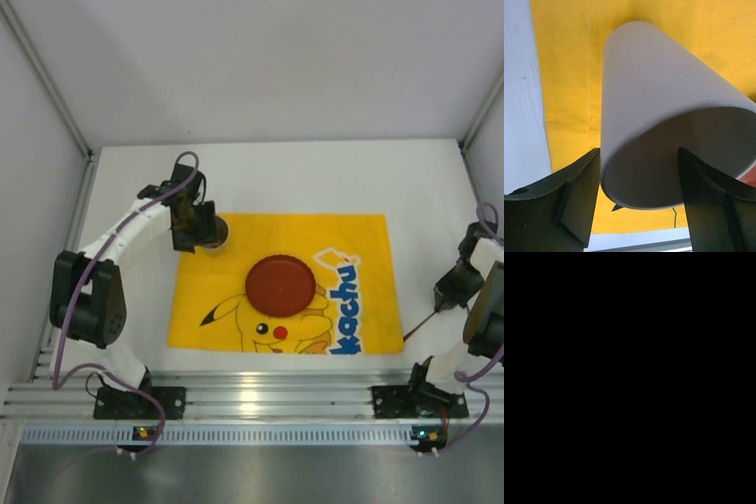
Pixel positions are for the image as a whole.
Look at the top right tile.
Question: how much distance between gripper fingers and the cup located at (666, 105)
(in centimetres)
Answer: 7.0

